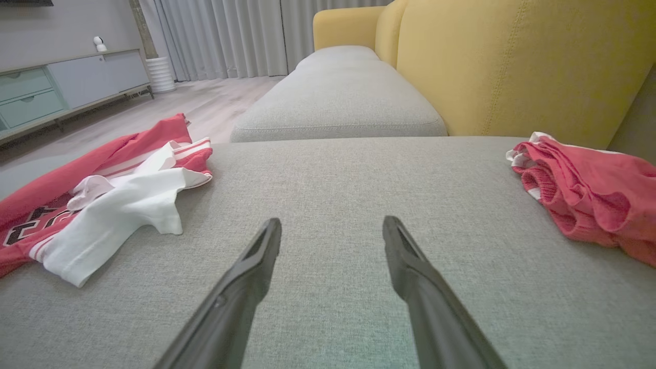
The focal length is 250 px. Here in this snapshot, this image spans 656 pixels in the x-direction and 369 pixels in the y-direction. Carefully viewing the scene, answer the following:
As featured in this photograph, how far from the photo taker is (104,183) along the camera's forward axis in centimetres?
26.1

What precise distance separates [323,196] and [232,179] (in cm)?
11.7

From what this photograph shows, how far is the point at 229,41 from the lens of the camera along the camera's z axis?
3361mm

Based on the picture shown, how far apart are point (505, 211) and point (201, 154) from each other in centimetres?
32.8

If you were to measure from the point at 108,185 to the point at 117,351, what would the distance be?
18.7 centimetres

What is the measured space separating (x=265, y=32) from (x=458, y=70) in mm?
3521

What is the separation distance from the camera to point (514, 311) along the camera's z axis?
0.521ft

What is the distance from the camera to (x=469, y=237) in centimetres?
20.8

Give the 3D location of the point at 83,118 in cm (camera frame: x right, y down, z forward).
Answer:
(-226.8, -80.1, 224.4)

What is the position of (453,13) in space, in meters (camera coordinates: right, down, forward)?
(0.327, -0.500, 0.640)

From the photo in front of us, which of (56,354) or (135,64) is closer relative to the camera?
(56,354)

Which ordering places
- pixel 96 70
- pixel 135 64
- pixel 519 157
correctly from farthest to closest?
pixel 135 64 > pixel 96 70 > pixel 519 157

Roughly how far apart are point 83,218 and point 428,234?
280mm

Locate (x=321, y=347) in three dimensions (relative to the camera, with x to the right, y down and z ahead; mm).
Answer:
(-4, 84, 148)

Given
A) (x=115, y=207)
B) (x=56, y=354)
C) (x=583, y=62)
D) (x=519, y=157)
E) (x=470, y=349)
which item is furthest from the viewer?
(x=583, y=62)

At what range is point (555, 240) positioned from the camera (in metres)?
0.204

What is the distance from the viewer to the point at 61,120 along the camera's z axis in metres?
2.116

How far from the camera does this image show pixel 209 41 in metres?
3.370

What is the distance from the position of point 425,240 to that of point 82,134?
8.589 ft

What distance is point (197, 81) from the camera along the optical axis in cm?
356.6

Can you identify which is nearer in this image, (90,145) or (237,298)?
(237,298)

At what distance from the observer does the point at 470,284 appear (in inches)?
6.85
